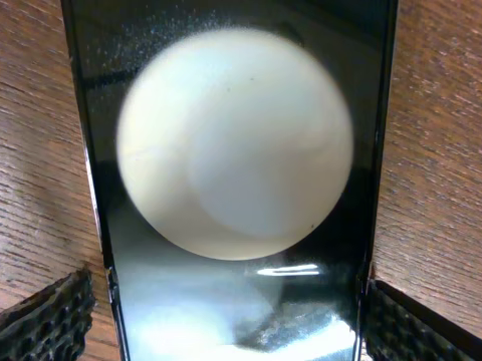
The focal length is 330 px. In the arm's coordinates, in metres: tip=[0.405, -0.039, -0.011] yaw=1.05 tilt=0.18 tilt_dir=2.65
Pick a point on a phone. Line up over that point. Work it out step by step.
Phone: at (268, 307)
Going straight down, the gripper lands at: (230, 285)
Offset right in the picture ≈ 0.013 m
Offset up in the picture ≈ -0.008 m
Picture right, in the arm's axes = (cos(yaw), sin(yaw)) = (cos(1.05), sin(1.05)) = (0.498, 0.867)
Picture up, in the arm's axes = (-sin(yaw), cos(yaw)) = (-0.867, 0.498)
Move = offset right × picture right + offset up × picture up = 0.013 × (0.498, 0.867) + (-0.008) × (-0.867, 0.498) = (0.013, 0.007) m
Goal = tip + move = (0.405, -0.039) + (0.013, 0.007) = (0.418, -0.032) m
Length of the move = √(0.013² + 0.007²) = 0.015 m
Lined up to begin with (within 0.02 m)? 0.015 < 0.02, so yes
